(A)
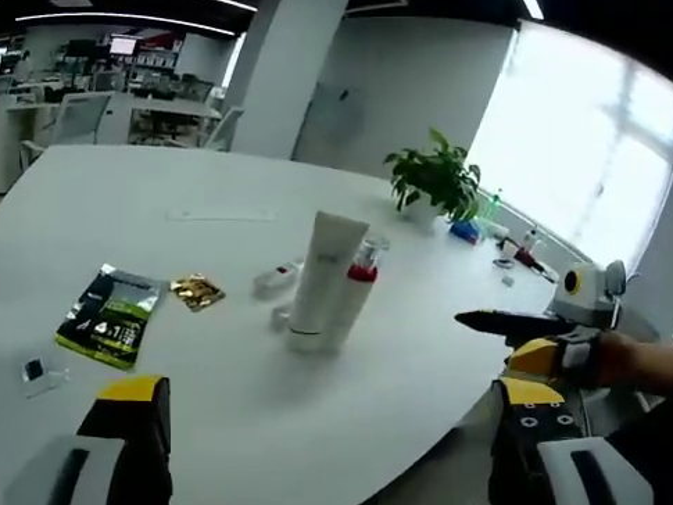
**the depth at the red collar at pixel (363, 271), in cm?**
approximately 34.2 cm

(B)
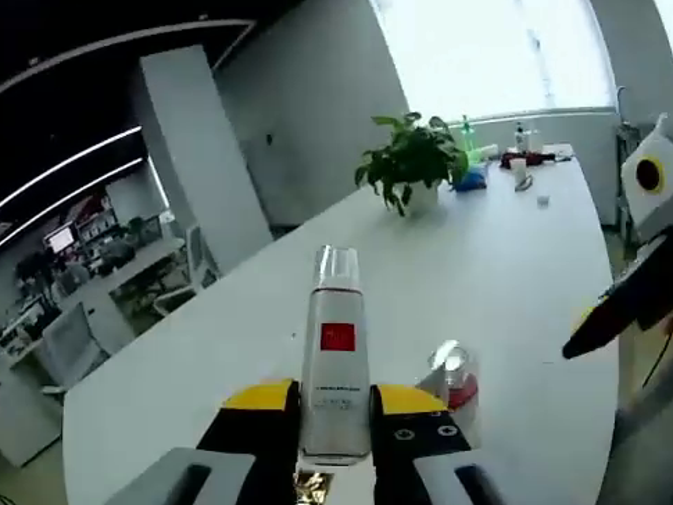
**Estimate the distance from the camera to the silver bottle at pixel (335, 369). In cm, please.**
approximately 10.3 cm

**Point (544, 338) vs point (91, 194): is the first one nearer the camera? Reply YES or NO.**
YES

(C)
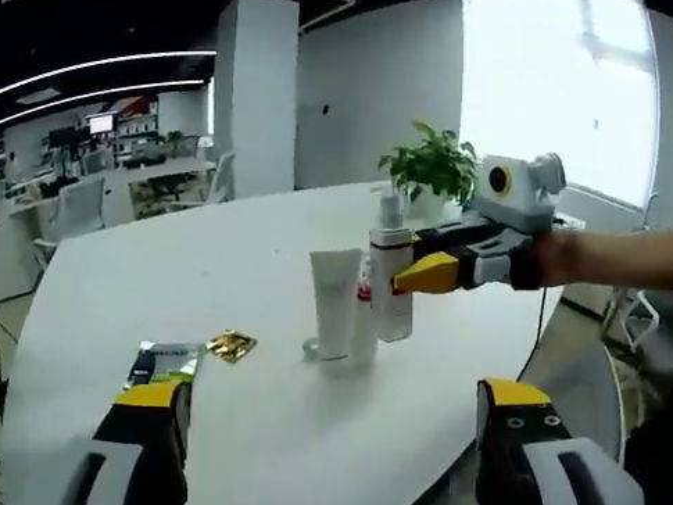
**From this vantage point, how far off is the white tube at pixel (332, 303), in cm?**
approximately 33.9 cm

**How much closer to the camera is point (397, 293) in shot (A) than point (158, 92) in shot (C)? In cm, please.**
394.1 cm

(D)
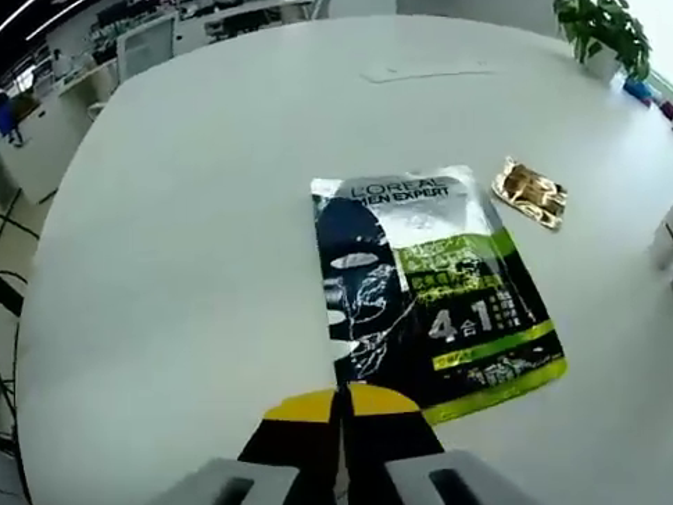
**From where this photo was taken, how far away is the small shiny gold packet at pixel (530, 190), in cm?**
approximately 19.0 cm

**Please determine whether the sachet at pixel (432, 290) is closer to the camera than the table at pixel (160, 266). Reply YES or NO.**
YES

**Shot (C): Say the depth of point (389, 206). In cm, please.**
approximately 20.4 cm

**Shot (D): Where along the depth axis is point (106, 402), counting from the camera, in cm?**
approximately 11.5 cm

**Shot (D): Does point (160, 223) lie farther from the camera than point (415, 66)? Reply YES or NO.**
NO

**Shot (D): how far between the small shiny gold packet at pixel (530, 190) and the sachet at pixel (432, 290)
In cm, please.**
approximately 13.1 cm

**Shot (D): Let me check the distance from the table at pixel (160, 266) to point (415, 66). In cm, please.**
approximately 41.1 cm

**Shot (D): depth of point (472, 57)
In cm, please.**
approximately 41.5 cm

